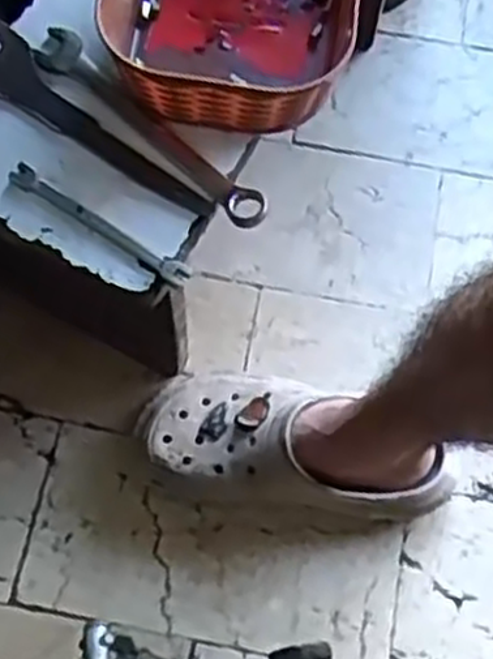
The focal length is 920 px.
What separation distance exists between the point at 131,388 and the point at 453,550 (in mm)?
300

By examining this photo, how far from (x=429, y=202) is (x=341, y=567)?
345 mm

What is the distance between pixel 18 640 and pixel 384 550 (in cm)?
29.4

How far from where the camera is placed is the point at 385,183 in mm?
870

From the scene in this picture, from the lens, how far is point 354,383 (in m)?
0.802

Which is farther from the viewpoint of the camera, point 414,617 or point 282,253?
point 282,253

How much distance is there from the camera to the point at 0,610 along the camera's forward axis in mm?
734

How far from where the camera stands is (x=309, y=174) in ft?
2.828

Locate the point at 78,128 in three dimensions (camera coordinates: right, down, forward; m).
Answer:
(-0.112, -0.135, 0.609)

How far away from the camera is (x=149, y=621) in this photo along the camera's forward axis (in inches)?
28.86

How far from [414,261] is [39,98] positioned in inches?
15.23

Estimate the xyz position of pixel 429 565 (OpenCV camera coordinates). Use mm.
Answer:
(149, 190, 757)

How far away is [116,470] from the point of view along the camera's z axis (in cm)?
77.3

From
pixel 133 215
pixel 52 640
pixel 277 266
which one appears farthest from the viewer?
pixel 277 266

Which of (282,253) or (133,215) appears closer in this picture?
(133,215)

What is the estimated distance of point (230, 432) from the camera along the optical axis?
733 mm

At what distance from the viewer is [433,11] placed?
0.951 metres

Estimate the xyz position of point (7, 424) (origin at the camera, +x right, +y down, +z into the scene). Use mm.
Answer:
(-201, 79, 783)

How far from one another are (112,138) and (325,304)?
11.61 inches

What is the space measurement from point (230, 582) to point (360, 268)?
300 mm

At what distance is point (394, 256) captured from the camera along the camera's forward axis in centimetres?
84.7

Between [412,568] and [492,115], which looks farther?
[492,115]

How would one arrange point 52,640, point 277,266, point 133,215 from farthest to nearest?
point 277,266
point 52,640
point 133,215
